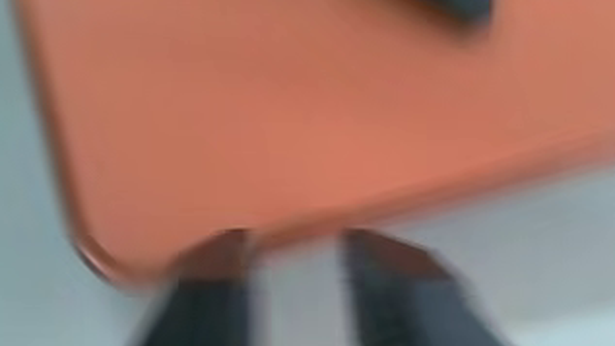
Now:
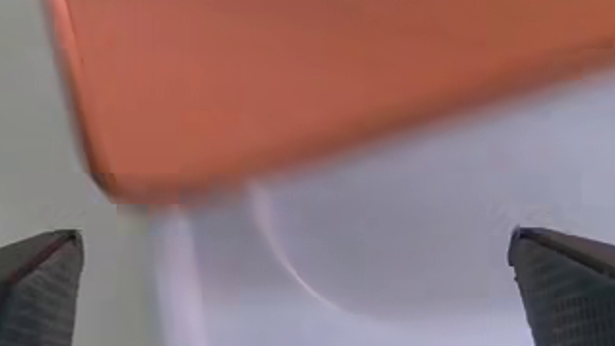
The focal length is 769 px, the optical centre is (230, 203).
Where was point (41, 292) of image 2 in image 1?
on the gripper
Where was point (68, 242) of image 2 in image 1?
on the gripper
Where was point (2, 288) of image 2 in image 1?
on the gripper
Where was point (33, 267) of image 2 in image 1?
on the gripper
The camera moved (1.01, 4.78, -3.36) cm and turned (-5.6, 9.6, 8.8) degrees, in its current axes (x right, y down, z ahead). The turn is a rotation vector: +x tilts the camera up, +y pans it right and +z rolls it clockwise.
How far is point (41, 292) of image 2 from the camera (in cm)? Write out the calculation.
Match in image 1: it moves with the camera, so can't triangulate
Estimated depth ≈ 8.3 cm
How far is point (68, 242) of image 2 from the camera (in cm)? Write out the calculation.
Match in image 1: it moves with the camera, so can't triangulate
Estimated depth ≈ 9.6 cm
